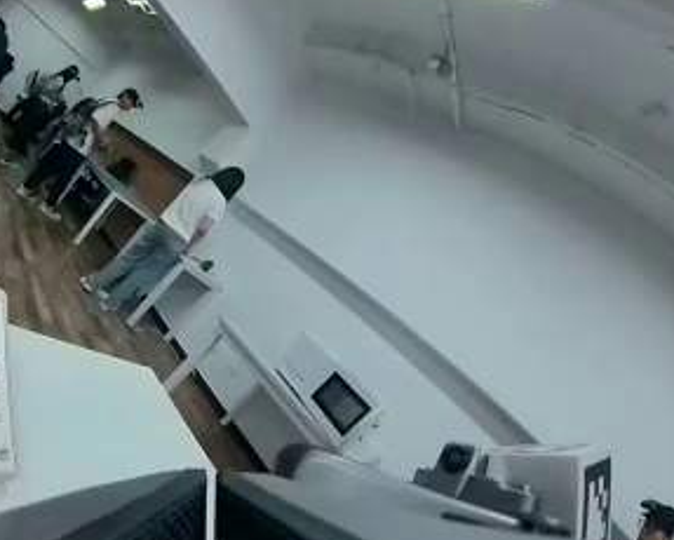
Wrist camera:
- Is the spot at pixel (x=130, y=144) or the spot at pixel (x=318, y=50) the nearer one?
- The spot at pixel (x=318, y=50) is closer.
- How far is the spot at pixel (x=362, y=221) from me, looking through this camera? A rough figure will do.
- Estimated at 268 centimetres.
- How do the spot at pixel (x=203, y=144) and the spot at pixel (x=409, y=130) compare, which is closer to the camera?
- Should be the spot at pixel (x=409, y=130).
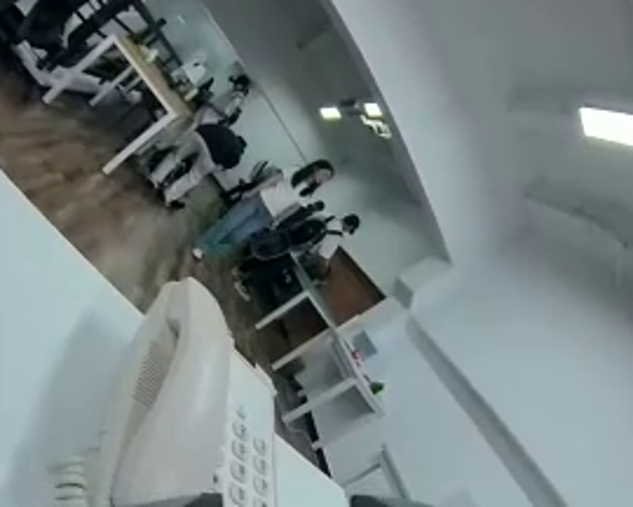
- Is the telephone at (x=165, y=416) or the spot at pixel (x=444, y=224) the nearer one?
- The telephone at (x=165, y=416) is closer.
- How far is the spot at pixel (x=388, y=191) from me, looking through this camera? A rough figure will do.
- Estimated at 549 centimetres.
- How do the spot at pixel (x=296, y=66) and the spot at pixel (x=481, y=400) compare, which is closer to the camera?
- Should be the spot at pixel (x=481, y=400).
